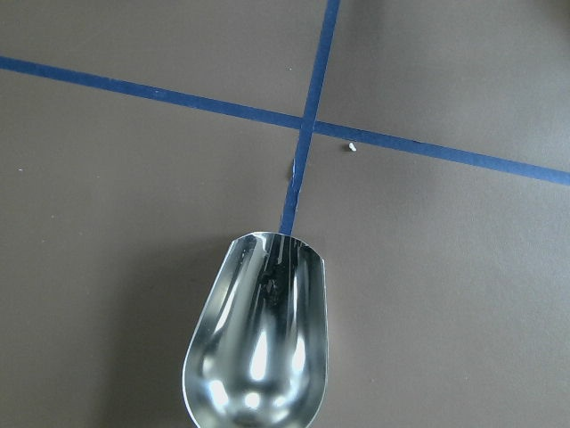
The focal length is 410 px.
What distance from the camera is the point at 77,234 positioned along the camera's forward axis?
32.2 cm

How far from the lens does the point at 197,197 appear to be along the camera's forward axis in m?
0.325

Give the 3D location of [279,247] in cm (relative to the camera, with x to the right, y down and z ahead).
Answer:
(-0.5, 2.6, 31.4)

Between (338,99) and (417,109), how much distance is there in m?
0.064

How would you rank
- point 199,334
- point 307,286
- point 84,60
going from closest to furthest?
point 199,334 < point 307,286 < point 84,60

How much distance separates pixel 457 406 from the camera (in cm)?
31.9

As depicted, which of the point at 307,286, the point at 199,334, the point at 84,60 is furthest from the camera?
the point at 84,60

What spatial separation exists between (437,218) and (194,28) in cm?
24.7

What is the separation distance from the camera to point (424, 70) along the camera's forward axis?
1.094 ft

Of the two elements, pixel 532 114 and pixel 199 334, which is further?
pixel 532 114

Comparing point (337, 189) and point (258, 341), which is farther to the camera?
point (337, 189)

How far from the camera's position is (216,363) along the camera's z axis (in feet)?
0.955

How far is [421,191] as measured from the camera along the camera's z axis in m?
0.328

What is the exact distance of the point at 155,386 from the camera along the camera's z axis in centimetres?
31.6

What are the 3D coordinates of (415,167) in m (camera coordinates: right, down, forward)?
(0.103, -0.036, 0.329)

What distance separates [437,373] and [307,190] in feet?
0.573

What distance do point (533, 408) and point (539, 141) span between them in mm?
211

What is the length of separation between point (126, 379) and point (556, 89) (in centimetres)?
41.2

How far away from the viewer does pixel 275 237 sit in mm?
316

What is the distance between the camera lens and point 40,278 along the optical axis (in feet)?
1.050

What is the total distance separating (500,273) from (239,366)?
0.214 metres

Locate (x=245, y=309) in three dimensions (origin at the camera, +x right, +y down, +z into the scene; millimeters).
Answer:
(-29, 70, 298)
